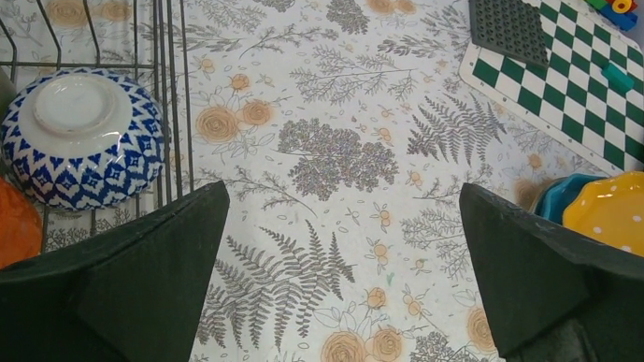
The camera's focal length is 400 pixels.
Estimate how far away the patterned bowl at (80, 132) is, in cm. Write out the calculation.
True size ≈ 10.2 cm
Edge pixels: (82, 68), (82, 209)
Apparent size = 209 − 68 = 141 px
Depth = focal length × true size / apparent size = 400 × 10.2 / 141 = 28.9 cm
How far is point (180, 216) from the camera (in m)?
0.109
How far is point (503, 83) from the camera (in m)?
0.557
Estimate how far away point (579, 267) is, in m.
0.073
